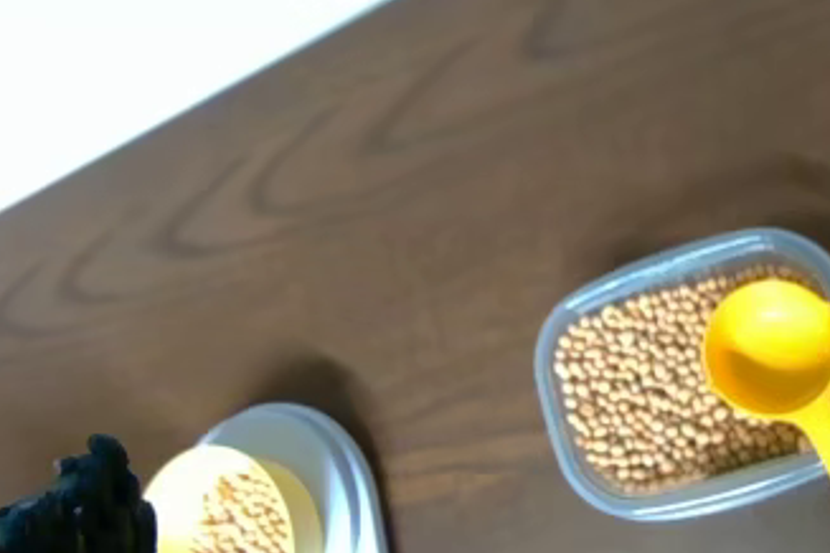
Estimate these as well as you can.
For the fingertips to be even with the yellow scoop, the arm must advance 26.3 cm.
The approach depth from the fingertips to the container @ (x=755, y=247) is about 28.5 cm.
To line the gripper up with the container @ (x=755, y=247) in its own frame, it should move 11.0 cm right and 11.9 cm down.
